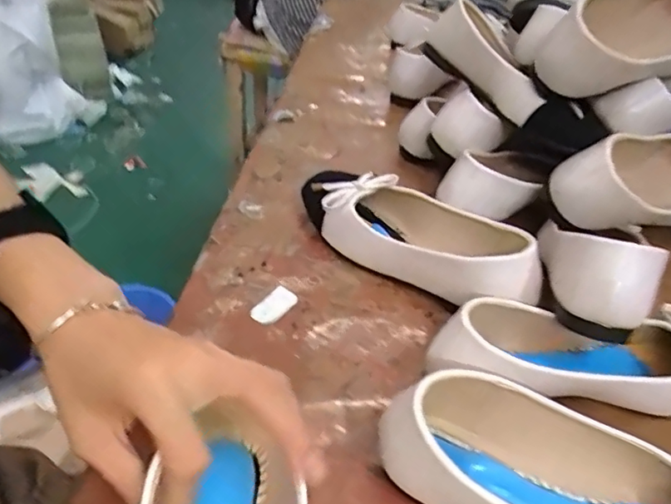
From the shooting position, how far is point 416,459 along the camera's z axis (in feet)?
0.89

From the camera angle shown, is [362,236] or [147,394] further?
[362,236]

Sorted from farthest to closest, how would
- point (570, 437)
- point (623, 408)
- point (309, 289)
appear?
point (309, 289) > point (623, 408) > point (570, 437)

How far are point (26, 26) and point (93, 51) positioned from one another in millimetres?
274

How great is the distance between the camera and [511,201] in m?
0.46

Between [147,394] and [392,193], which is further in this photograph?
[392,193]

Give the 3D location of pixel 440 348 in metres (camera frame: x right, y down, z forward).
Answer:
(0.067, 0.061, 0.340)

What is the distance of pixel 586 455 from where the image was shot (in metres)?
0.30

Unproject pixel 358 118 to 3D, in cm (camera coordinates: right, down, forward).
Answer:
(3.2, -17.5, 73.5)

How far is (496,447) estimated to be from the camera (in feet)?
1.05

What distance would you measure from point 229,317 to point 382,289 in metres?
0.12

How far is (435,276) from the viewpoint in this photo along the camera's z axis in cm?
40.9

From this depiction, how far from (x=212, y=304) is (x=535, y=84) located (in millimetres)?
330

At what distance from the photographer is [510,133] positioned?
1.644ft

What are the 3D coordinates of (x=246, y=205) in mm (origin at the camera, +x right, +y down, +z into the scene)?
(-84, -44, 541)

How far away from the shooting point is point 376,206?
52.0 centimetres

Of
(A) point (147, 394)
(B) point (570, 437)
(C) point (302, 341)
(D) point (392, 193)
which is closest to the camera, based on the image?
(A) point (147, 394)

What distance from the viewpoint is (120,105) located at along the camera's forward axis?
2373 mm

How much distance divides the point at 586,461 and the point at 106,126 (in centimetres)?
227.1

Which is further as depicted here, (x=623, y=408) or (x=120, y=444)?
(x=623, y=408)

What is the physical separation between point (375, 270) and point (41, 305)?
0.796 ft

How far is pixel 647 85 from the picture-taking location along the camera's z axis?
1.443 ft

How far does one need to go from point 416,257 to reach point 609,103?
0.22 m
